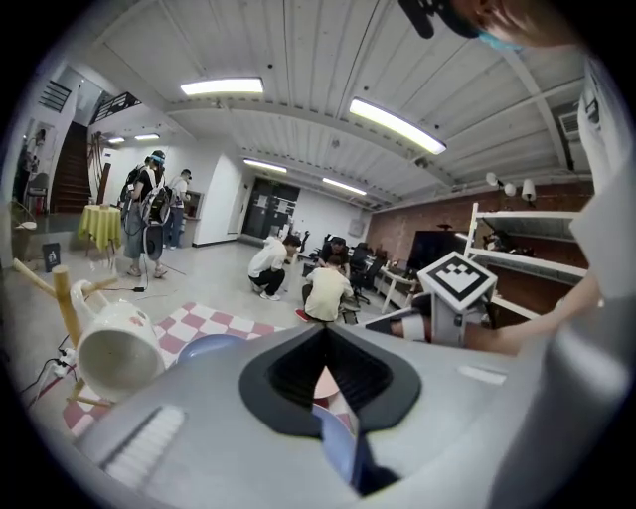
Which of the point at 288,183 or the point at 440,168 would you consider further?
the point at 288,183

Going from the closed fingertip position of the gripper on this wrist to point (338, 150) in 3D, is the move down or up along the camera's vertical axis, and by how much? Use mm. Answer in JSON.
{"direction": "up", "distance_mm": 2204}

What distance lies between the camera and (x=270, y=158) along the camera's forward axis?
3572 mm

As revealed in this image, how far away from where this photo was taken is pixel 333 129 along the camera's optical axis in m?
1.86

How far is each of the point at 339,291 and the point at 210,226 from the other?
3.69 meters

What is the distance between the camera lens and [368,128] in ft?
6.09

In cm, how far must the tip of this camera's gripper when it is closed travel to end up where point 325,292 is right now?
159.5

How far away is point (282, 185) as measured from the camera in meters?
4.77

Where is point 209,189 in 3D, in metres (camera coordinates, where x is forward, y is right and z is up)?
(2.877, -2.632, 1.512)

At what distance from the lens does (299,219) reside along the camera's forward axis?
480.1cm

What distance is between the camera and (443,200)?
2469 millimetres

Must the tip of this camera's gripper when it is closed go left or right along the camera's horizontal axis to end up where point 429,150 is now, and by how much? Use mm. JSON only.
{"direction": "right", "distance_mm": 1319}

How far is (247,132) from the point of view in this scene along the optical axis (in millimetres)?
2584

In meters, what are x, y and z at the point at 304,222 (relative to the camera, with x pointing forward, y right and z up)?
(4.822, -0.546, 1.033)

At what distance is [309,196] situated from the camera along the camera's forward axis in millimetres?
4743

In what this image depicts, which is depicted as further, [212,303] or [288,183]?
[288,183]

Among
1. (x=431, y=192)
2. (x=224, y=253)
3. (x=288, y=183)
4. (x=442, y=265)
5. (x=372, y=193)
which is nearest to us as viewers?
(x=442, y=265)

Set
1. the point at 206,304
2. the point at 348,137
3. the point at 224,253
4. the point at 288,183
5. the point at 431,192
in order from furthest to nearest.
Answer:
the point at 288,183 → the point at 224,253 → the point at 431,192 → the point at 348,137 → the point at 206,304

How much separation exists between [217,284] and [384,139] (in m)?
3.38

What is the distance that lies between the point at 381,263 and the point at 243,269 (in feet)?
9.02

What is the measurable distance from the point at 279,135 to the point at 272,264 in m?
2.72

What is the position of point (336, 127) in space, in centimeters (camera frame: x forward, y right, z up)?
(181.8, 22.2, 185.8)

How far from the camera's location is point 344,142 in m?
2.43

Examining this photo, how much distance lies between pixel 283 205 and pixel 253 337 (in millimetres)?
4893

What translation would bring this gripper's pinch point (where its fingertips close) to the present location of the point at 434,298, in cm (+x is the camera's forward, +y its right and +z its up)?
(1.7, 10.6, 0.8)

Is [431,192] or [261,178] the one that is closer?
[431,192]

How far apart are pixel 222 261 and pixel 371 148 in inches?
145.64
